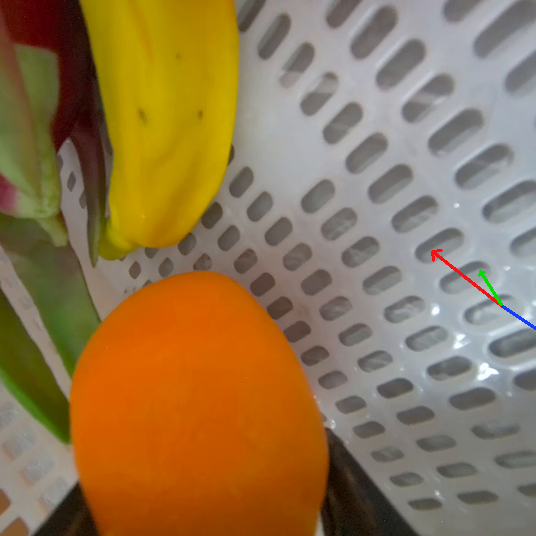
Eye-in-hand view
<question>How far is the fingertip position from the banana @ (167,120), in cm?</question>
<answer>8.7 cm</answer>
